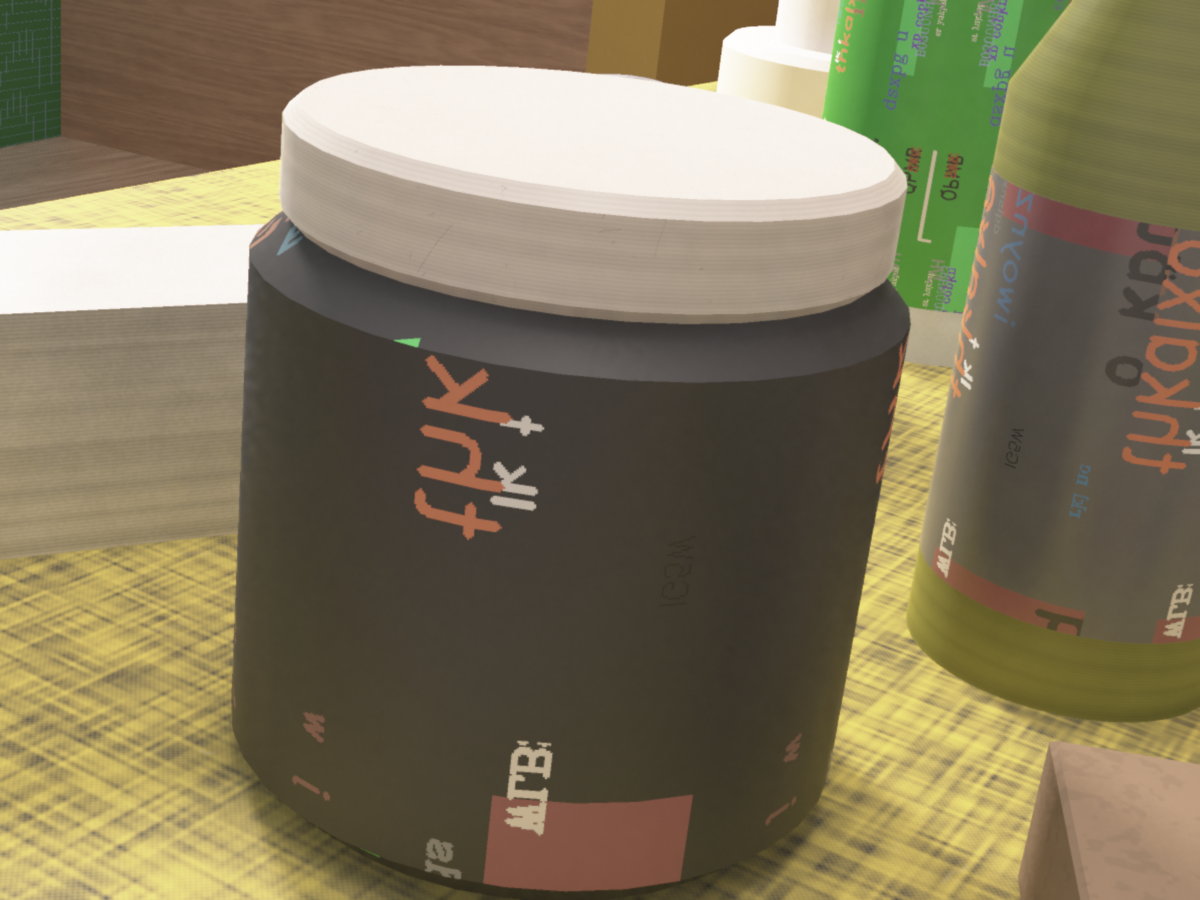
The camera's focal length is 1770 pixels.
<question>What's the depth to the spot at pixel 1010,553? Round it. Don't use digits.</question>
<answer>twenty-nine centimetres</answer>
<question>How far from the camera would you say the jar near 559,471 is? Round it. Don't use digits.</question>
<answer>twenty centimetres</answer>
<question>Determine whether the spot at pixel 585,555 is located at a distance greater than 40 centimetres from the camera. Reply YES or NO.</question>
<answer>NO</answer>
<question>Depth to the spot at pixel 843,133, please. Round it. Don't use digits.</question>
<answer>twenty-five centimetres</answer>
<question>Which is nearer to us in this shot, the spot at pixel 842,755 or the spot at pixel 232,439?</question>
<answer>the spot at pixel 842,755</answer>
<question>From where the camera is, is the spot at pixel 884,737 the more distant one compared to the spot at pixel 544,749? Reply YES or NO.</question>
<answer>YES</answer>
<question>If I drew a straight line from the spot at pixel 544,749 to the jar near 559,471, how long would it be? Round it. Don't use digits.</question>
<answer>four centimetres</answer>
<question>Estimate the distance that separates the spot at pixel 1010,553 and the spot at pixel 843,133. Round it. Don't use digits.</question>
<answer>eight centimetres</answer>
